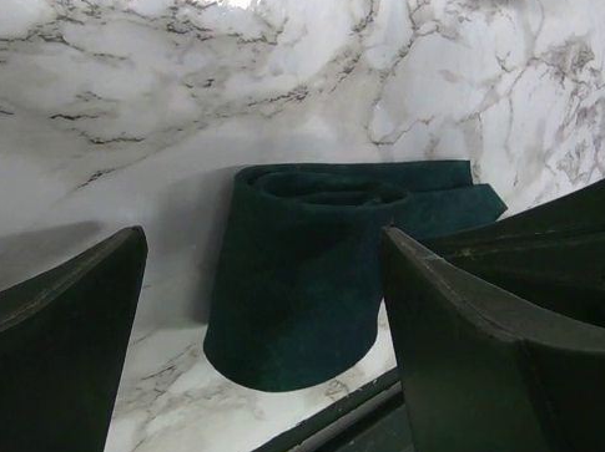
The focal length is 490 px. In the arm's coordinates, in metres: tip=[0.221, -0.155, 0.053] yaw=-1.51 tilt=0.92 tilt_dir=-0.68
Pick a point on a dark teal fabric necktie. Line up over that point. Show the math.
Dark teal fabric necktie: at (296, 295)
Where the gripper would land: (188, 207)
Offset right in the picture ≈ 0.016 m
Offset up in the picture ≈ -0.024 m
Picture right, in the arm's axes = (cos(yaw), sin(yaw)) = (cos(-1.51), sin(-1.51)) = (0.061, -0.998)
Picture up, in the arm's axes = (-sin(yaw), cos(yaw)) = (0.998, 0.061)
Move = offset right * picture right + offset up * picture up = 0.016 * (0.061, -0.998) + (-0.024) * (0.998, 0.061) = (-0.023, -0.017) m
Goal = tip + move = (0.221, -0.155) + (-0.023, -0.017) = (0.198, -0.172) m
Length of the move = sqrt((-0.023)^2 + (-0.017)^2) = 0.029 m
Lined up before moving (within 0.02 m)? 0.029 >= 0.02, so no
